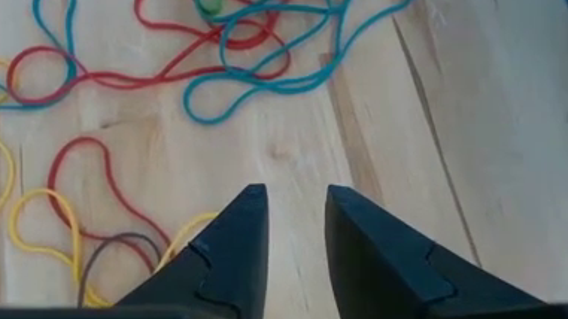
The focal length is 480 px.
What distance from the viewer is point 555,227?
23.1cm

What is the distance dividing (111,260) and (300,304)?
0.093 m

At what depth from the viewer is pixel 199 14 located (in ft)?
0.867

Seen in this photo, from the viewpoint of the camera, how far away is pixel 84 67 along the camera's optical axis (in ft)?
0.851

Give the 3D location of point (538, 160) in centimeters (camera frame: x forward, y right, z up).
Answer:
(23.8, 12.1, 0.0)

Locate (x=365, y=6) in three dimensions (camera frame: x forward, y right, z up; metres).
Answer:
(0.261, 0.044, 0.083)

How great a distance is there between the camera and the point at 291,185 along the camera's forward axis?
240 millimetres

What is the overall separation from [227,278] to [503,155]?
208 mm

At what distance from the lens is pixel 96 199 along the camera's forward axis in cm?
24.2

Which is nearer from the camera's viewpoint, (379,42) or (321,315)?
(321,315)

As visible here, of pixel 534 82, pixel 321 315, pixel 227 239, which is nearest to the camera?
pixel 227 239

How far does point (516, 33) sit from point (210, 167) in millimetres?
173

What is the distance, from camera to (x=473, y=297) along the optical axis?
6.4cm

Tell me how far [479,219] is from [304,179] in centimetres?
8.3

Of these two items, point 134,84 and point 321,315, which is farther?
point 134,84

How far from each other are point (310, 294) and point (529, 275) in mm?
98

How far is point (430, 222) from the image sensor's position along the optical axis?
0.766 ft

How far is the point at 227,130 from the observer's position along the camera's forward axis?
0.814 ft

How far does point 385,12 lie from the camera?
26.0 centimetres

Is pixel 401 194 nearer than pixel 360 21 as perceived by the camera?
Yes

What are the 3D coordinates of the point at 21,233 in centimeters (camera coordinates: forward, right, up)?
(23.9, -13.2, -3.7)

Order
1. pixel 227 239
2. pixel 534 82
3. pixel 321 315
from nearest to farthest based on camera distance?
pixel 227 239 < pixel 321 315 < pixel 534 82

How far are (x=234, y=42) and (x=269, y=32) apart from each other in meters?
0.019
